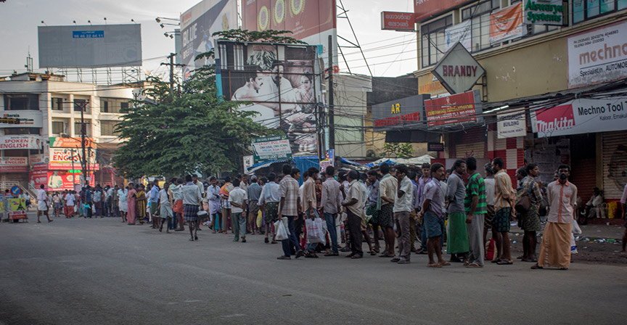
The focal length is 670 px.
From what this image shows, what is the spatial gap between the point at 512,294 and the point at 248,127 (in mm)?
26849

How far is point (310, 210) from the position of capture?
45.3 ft

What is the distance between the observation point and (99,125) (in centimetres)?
7281

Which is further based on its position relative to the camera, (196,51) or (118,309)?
(196,51)

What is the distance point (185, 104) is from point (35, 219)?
12.3 meters

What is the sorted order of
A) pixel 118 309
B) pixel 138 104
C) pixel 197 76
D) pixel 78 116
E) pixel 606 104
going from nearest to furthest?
1. pixel 118 309
2. pixel 606 104
3. pixel 138 104
4. pixel 197 76
5. pixel 78 116

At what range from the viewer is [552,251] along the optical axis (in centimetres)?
1152

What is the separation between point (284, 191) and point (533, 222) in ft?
15.9

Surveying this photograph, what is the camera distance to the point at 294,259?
13602 mm

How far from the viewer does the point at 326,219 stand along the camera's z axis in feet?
46.6

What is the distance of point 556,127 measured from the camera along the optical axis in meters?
20.9

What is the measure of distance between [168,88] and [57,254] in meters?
22.7

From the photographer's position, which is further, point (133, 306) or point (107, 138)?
point (107, 138)

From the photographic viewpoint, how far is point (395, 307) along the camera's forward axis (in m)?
7.76

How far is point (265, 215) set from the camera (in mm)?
18047

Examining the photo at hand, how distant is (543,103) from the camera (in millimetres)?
19656

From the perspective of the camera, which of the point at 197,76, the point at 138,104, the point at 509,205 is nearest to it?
the point at 509,205

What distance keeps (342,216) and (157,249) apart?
4.52 m

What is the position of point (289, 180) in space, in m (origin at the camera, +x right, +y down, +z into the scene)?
(-0.48, 0.36, 13.71)

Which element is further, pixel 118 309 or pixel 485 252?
pixel 485 252

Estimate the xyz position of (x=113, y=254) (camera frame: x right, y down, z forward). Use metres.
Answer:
(-4.39, 2.02, 14.71)

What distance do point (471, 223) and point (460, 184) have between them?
71 centimetres

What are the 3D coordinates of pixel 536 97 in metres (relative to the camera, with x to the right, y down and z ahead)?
(6.97, -2.03, 20.91)
